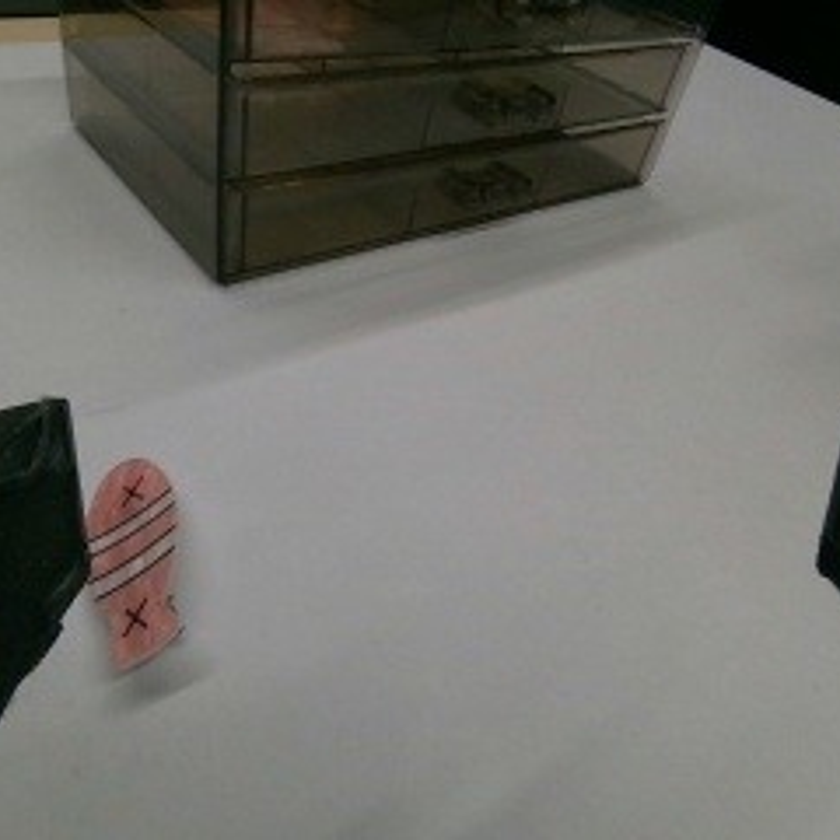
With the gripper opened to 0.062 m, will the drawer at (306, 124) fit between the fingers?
yes
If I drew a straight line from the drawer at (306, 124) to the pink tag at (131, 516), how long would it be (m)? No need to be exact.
0.13 m
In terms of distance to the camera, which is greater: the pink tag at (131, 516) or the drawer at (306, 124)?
the drawer
